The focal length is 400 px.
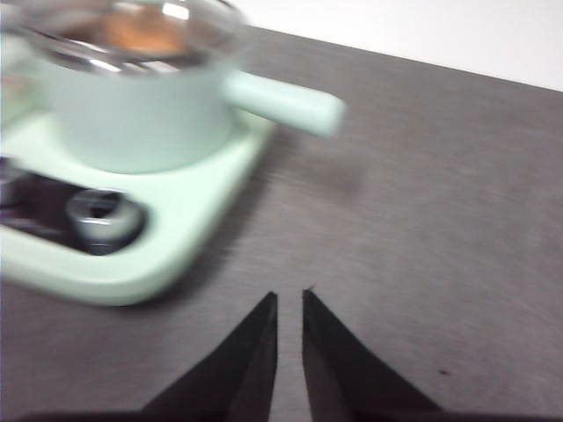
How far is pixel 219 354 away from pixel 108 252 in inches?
7.18

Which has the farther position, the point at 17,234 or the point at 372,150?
the point at 372,150

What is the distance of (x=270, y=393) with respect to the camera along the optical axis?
0.351ft

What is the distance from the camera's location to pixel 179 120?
279mm

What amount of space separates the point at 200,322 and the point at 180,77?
16.5 cm

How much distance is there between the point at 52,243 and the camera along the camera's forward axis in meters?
0.240

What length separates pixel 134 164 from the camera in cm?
29.1

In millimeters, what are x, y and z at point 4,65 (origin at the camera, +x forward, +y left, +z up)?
(316, 227, 115)

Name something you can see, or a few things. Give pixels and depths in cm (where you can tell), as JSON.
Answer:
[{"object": "steamer", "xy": [131, 105], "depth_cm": 25.9}, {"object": "glass lid", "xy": [189, 19]}, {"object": "potatoes", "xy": [133, 34], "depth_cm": 30.0}]

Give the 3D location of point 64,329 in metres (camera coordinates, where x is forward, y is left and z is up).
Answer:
(0.260, 0.146, -0.078)

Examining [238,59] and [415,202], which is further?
[415,202]

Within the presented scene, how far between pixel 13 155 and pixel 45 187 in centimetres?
5.1

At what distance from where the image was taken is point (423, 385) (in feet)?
0.856

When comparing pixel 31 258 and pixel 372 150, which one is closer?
pixel 31 258

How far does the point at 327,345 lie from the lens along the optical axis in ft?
0.286

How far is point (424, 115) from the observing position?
53.3cm

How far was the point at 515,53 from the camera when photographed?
2.034 feet

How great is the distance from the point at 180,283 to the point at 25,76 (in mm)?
213
